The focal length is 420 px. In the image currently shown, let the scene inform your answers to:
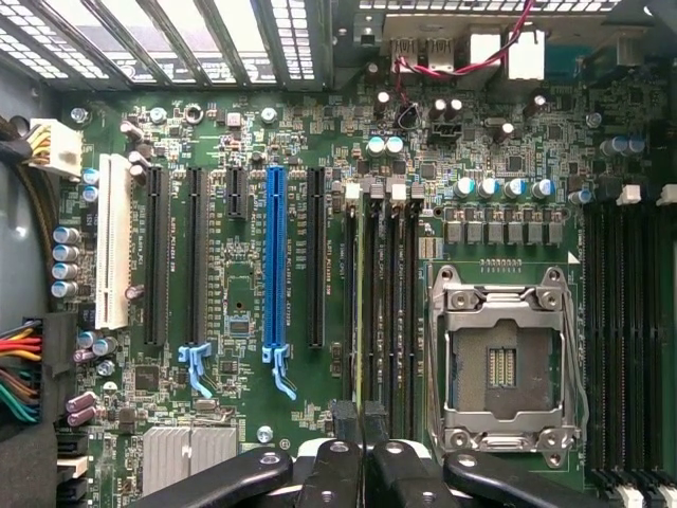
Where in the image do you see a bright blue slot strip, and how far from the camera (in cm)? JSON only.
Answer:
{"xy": [275, 264], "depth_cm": 20.8}

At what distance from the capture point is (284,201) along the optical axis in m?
0.211

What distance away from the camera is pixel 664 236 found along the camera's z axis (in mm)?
215

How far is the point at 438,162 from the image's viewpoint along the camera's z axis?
21.8 centimetres

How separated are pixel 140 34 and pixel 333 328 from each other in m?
0.158

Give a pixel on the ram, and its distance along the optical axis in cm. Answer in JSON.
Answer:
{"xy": [360, 306], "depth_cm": 21.3}

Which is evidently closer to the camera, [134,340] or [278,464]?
[278,464]

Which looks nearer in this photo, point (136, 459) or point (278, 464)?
point (278, 464)

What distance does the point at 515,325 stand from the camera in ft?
0.695

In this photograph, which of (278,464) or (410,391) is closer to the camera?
(278,464)

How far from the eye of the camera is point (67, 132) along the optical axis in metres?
0.205

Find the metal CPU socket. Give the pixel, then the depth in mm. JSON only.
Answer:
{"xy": [507, 365], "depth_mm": 213}

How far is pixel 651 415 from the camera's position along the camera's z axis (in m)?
0.211

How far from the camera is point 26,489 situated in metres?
0.171

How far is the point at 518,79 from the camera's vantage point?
0.627 feet

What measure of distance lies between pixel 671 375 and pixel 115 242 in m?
0.291

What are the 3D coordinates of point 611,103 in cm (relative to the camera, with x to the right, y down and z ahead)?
(14.6, -8.3, 21.9)

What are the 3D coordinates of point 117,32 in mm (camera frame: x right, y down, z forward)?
(-89, -92, 167)

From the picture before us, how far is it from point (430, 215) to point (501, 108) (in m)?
0.069

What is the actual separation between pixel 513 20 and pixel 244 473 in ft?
0.679
